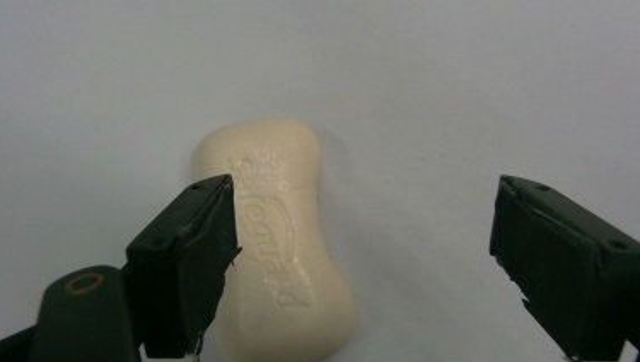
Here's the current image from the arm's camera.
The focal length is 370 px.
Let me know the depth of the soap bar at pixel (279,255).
12.7 cm
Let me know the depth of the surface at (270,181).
13.4 cm
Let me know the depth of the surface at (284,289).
12.4 cm
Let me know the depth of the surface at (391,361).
15.0 cm
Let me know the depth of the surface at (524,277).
8.3 cm
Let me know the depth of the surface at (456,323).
15.3 cm
